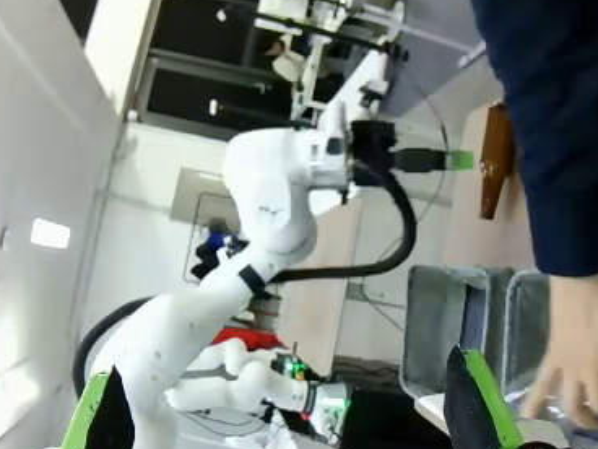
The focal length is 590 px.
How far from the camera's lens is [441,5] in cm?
362.1

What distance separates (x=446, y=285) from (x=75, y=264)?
482.5cm

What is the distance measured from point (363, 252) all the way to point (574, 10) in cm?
160.8

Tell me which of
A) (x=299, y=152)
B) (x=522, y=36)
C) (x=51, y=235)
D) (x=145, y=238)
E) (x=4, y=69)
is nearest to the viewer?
(x=522, y=36)

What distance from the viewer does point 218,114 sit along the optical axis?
19.414 ft

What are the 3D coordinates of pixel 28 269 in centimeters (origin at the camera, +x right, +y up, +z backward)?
(-195.6, -32.0, -396.1)

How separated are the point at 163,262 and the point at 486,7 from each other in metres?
5.59

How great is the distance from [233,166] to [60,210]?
13.309 ft

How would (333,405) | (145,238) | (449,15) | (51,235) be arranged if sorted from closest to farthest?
(333,405)
(449,15)
(51,235)
(145,238)

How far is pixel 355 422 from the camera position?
6.052 ft

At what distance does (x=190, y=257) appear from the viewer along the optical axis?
19.006 feet

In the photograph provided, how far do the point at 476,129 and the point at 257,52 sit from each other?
517.3 centimetres

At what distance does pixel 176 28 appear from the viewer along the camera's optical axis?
585.1 cm

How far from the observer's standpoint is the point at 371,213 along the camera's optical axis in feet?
6.55

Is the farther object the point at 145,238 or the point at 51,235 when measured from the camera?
the point at 145,238

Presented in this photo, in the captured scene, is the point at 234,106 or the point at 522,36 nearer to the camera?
the point at 522,36

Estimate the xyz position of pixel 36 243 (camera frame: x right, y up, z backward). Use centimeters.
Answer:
(-192.6, -13.3, -404.6)

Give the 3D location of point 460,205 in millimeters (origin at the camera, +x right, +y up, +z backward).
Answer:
(300, 35, -1068)

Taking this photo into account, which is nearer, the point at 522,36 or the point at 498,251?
the point at 522,36

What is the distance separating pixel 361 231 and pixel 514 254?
3.645 ft

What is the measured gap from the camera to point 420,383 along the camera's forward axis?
93.8cm

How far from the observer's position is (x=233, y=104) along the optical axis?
591.5 cm

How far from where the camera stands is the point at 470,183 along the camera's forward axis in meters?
1.05
